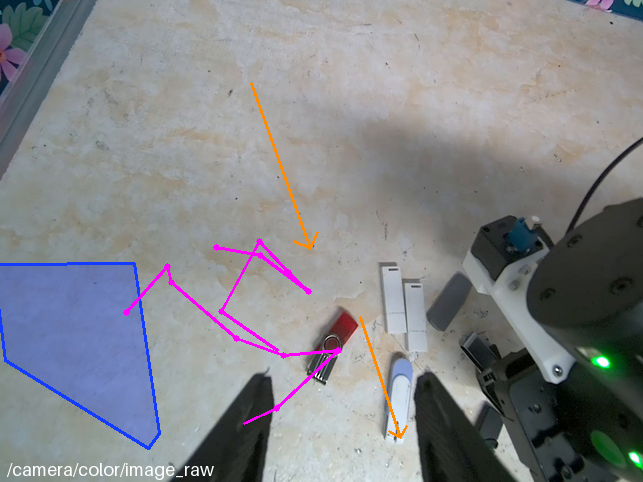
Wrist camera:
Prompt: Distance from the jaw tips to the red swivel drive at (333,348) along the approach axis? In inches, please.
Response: I'd say 4.3 inches.

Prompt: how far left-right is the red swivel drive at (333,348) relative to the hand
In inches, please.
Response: That's 0.5 inches to the left.

